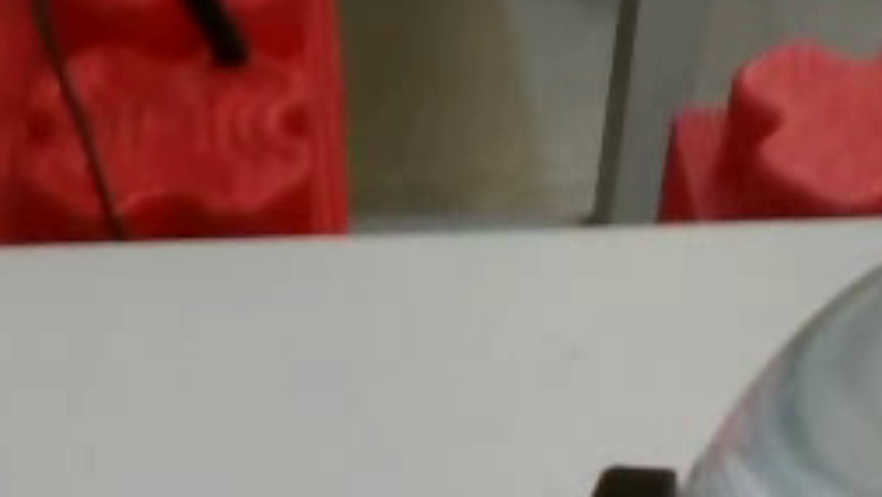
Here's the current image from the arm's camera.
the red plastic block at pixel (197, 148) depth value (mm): 862
